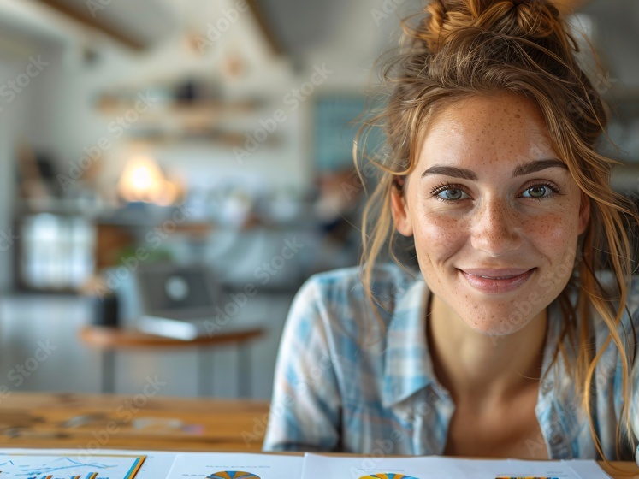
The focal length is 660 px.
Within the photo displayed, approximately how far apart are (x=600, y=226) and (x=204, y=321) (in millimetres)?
1831

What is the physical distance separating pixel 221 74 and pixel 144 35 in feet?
2.99

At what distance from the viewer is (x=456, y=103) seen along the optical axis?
936mm

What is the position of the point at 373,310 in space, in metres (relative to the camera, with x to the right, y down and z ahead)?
(0.10, 0.13, 1.21)

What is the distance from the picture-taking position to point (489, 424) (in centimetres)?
114

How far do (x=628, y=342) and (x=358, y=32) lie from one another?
21.7 ft

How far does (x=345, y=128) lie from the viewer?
23.3 ft

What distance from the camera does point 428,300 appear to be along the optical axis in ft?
3.91

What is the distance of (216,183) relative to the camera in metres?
7.55

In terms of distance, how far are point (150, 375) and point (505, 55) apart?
3.40 m

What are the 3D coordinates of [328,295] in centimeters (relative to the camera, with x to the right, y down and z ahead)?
(2, 10, 122)

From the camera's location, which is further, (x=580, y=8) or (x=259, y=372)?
(x=580, y=8)

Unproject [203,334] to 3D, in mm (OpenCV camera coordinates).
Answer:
(-441, 362, 2507)

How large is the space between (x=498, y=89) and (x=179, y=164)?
690 cm

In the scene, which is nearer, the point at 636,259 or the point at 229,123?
the point at 636,259

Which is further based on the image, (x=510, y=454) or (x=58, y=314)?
(x=58, y=314)

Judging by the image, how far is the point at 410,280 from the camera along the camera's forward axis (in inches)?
50.5

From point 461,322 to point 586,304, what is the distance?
0.21 metres

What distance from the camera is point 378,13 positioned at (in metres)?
6.03

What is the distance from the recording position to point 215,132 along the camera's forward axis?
293 inches

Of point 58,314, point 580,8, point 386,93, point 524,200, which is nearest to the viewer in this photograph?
point 524,200

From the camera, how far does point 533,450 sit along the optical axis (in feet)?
3.67

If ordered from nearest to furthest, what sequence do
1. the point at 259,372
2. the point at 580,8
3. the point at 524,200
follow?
the point at 524,200, the point at 259,372, the point at 580,8
